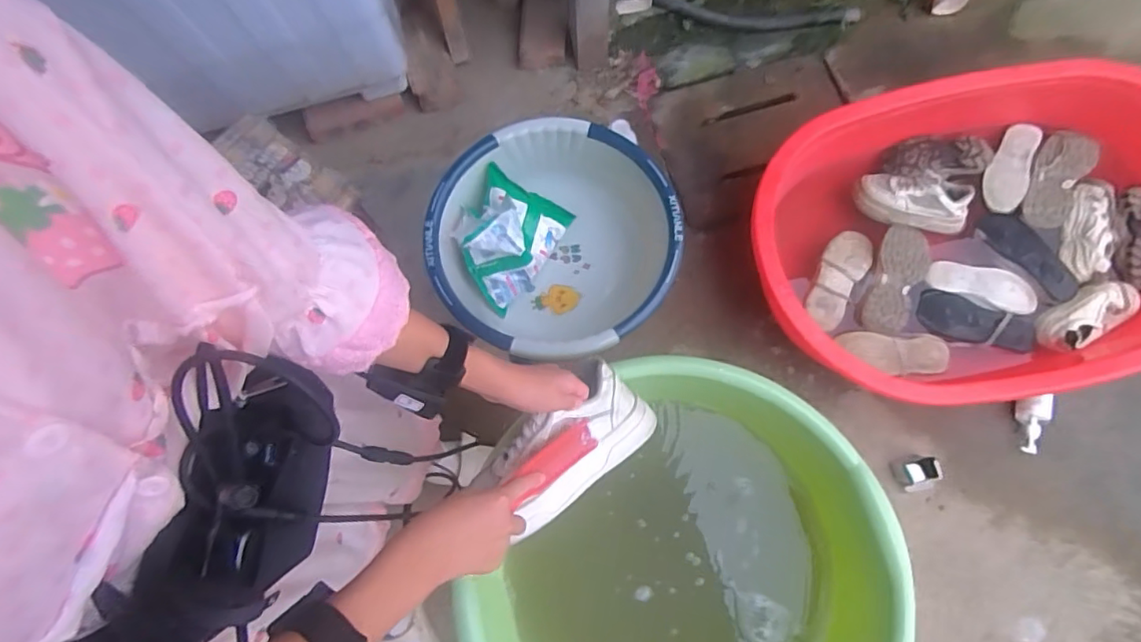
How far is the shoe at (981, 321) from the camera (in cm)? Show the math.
Edges: (916, 307), (1034, 342)
Actual span across the line of sight: about 26.3 cm
Span in the image = sqrt((1034 - 916)^2 + (342 - 307)^2) = 123 px
Focal length: about 570 px
Distance = focal length * actual span / span in the image = 570 * 26.3 / 123 = 121.9 cm
